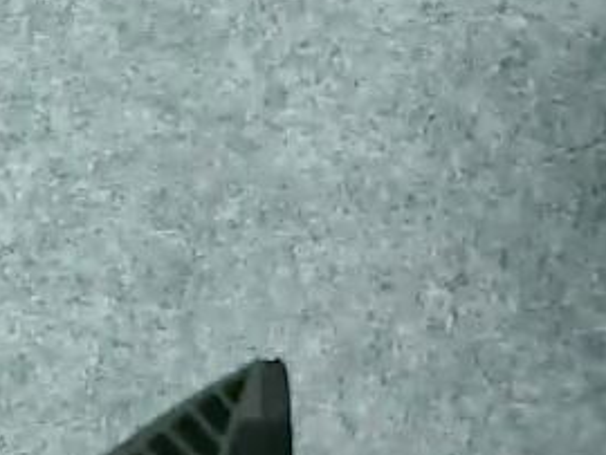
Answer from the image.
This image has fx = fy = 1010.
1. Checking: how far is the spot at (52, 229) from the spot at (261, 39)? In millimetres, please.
88
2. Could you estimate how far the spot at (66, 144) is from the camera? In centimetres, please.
32.0
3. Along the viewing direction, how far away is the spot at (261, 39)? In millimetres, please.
321
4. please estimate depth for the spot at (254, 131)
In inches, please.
12.5
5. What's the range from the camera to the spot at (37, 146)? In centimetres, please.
32.1
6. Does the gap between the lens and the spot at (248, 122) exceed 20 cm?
Yes.
